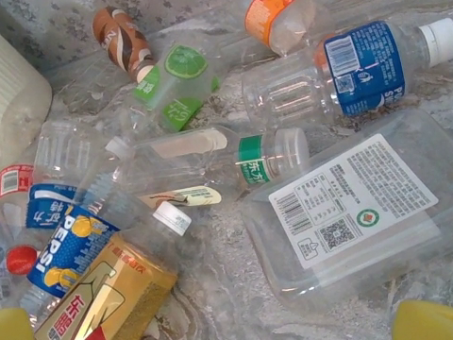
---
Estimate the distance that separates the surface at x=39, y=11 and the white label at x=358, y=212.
approx. 59.7 cm
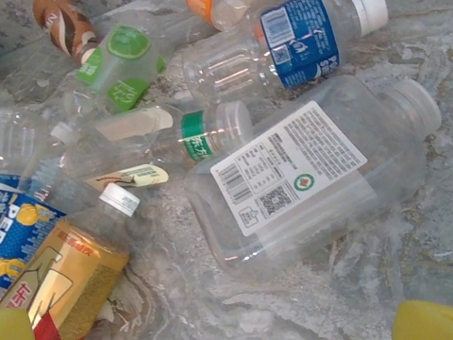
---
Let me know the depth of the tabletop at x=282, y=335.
approx. 23.8 cm
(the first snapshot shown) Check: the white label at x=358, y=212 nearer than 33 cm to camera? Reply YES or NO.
YES
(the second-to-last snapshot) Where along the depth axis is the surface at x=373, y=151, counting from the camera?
approx. 24.1 cm
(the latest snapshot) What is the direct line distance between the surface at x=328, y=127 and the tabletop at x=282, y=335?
approx. 13.7 cm
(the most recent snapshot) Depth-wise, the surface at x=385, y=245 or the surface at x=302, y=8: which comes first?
the surface at x=385, y=245
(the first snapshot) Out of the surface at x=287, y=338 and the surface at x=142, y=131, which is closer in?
the surface at x=287, y=338
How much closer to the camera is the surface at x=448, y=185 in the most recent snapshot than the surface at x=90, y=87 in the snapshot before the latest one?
31.6 cm
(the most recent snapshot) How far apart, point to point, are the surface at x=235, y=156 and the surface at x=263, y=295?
approx. 9.8 cm
